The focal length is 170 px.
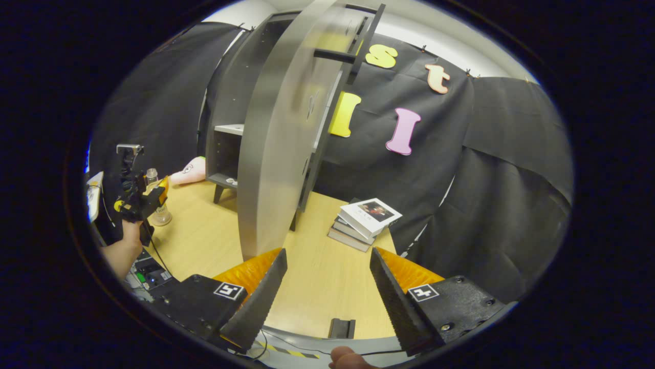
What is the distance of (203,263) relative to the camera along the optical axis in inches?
12.55

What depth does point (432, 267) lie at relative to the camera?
0.876 metres

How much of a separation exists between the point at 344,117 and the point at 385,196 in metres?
0.575

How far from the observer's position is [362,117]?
78.6 centimetres

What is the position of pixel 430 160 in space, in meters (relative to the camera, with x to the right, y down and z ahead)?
(0.635, -0.267, 0.837)

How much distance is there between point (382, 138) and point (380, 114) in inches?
5.98

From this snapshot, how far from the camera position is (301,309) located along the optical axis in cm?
32.4

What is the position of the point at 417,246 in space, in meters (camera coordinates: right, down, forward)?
(0.704, 0.391, 1.083)

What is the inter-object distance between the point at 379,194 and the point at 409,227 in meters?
0.383

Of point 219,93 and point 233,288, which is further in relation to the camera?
point 219,93

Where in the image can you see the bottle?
(161,218)

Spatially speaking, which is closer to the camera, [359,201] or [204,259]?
[204,259]

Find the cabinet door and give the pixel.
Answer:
[281,154]

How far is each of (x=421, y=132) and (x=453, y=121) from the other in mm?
267

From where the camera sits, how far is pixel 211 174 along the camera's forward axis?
18.55 inches

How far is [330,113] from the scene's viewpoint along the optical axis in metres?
0.392

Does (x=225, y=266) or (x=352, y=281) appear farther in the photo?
(x=352, y=281)

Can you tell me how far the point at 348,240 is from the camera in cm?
61.9

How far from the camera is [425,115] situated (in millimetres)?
715
